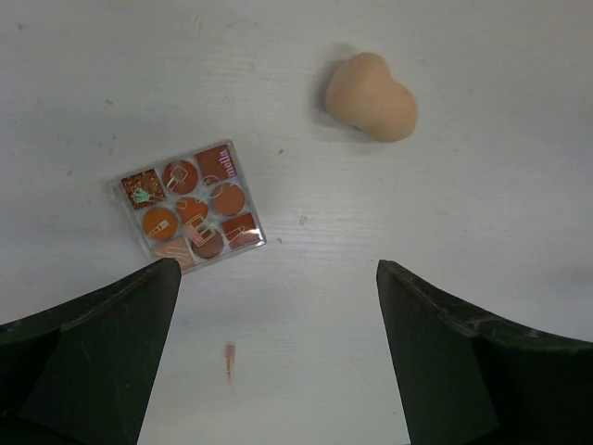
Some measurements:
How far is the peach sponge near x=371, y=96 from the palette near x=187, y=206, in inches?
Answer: 4.6
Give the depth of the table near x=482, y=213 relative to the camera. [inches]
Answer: 10.5
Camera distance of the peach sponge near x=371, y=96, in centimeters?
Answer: 18.5
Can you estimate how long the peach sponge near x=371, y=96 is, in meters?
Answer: 0.054
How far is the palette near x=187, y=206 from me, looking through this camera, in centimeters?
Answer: 20.7
